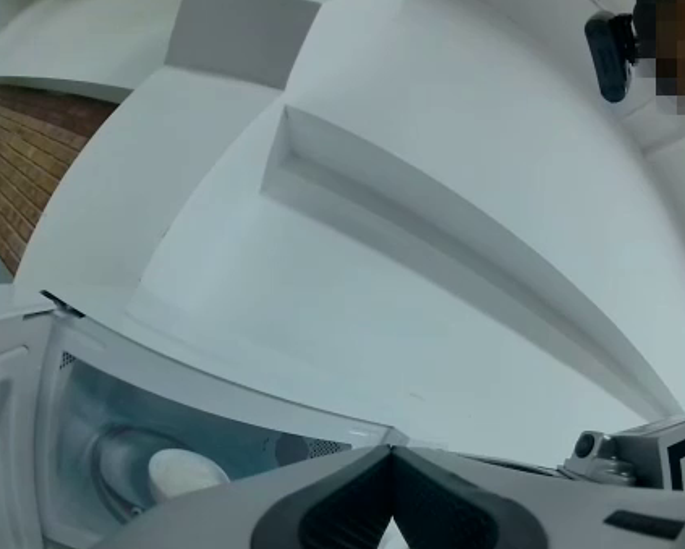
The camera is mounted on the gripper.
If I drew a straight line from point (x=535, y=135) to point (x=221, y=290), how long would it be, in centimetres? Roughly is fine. About 102 cm
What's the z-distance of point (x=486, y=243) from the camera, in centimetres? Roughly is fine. About 58 cm
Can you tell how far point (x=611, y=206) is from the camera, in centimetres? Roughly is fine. About 61 cm
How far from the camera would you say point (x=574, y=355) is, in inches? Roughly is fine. About 24 in
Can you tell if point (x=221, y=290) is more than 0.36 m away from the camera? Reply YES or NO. YES
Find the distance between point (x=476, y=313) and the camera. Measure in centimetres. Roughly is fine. About 60 cm
